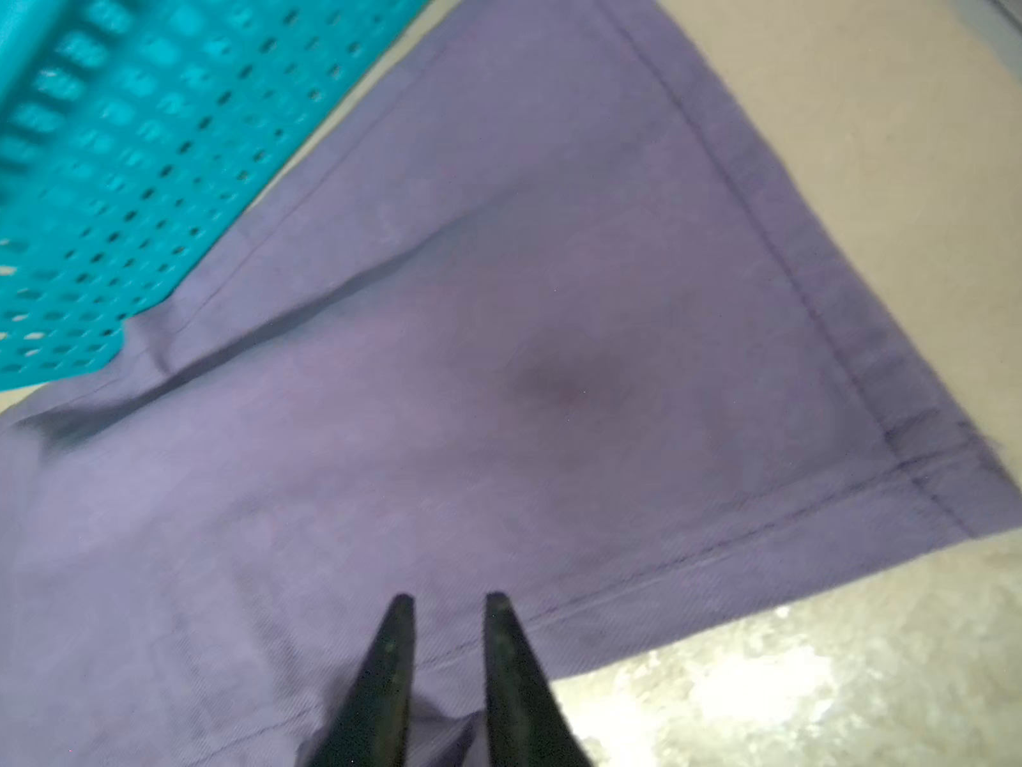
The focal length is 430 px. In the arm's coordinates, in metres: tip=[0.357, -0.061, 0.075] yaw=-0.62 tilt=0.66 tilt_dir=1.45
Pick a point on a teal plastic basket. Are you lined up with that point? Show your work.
Teal plastic basket: pixel (43, 200)
Going straight down, the gripper lands at: (511, 553)
Gap right in the picture ≈ -0.121 m
Gap up in the picture ≈ 0.100 m
Picture right, in the arm's axes = (cos(yaw), sin(yaw)) = (cos(-0.62), sin(-0.62)) = (0.814, -0.581)
Picture up, in the arm's axes = (-sin(yaw), cos(yaw)) = (0.581, 0.814)
Move = gap right * picture right + gap up * picture up = -0.121 * (0.814, -0.581) + 0.100 * (0.581, 0.814) = (-0.040, 0.152) m
Target = tip + move = (0.357, -0.061) + (-0.040, 0.152) = (0.317, 0.091) m
Length of the move = sqrt((-0.040)^2 + 0.152^2) = 0.157 m
Lined up (within 0.02 m)? 0.157 >= 0.02, so no
